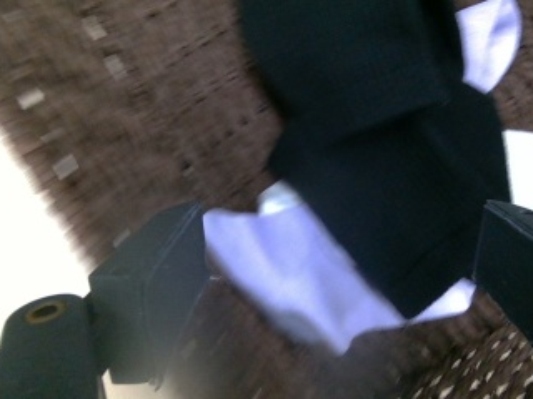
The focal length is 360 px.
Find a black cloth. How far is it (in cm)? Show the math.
Location: (387, 153)
Opposite edges: (271, 169), (500, 125)
Apparent size = sqrt((500 - 271)**2 + (169 - 125)**2) = 233 px
True size ~ 12.2 cm
Distance = focal length * true size / apparent size = 360 * 12.2 / 233 = 18.8 cm
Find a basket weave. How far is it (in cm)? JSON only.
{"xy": [115, 83], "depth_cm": 17.9}
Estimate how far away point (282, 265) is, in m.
0.186
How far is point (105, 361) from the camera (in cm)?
6.5
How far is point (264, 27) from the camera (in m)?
0.180
